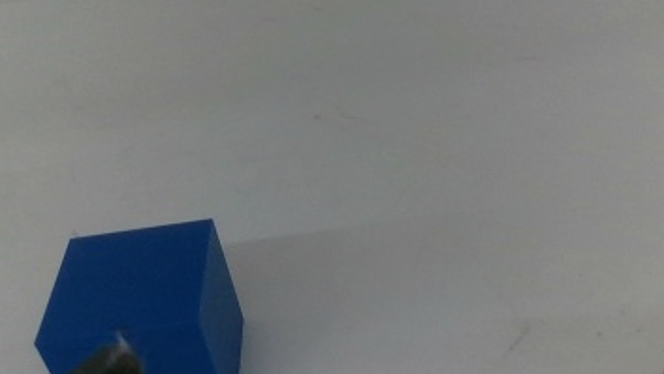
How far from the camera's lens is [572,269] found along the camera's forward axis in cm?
31.5

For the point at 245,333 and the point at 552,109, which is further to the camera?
the point at 552,109

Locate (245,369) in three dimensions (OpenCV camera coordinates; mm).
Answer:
(-30, 64, 300)

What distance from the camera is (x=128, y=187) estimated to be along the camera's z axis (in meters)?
0.408

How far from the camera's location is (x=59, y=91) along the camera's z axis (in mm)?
505

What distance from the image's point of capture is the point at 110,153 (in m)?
0.436

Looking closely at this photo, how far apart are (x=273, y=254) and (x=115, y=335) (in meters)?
0.107

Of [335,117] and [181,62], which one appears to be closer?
[335,117]

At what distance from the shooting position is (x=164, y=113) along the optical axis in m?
0.461

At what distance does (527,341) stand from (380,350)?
0.050 metres

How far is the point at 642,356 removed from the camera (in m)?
0.277

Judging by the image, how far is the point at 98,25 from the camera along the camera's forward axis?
579 millimetres

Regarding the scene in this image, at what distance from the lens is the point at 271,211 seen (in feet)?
1.230

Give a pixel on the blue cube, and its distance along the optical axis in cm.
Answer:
[143,326], 25.1 cm

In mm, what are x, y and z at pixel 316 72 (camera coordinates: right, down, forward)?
(-8, -64, 473)

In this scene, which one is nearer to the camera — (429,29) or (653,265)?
(653,265)

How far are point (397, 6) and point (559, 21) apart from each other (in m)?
0.103

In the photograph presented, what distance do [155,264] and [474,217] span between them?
0.138 meters
